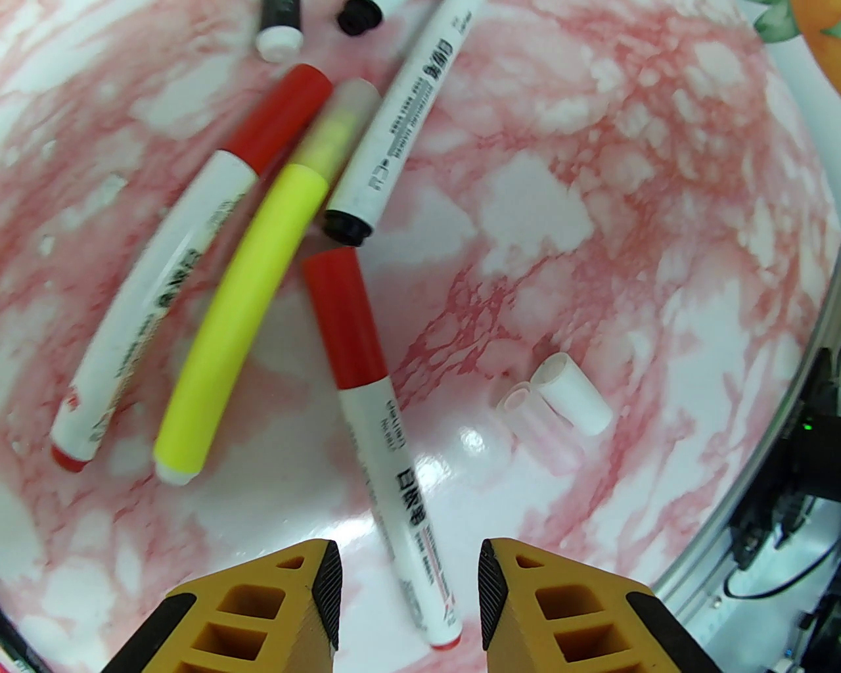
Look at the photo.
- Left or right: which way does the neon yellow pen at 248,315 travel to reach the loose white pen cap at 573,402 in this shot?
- right
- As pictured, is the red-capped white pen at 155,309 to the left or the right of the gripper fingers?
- left
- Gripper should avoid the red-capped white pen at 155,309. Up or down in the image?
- down
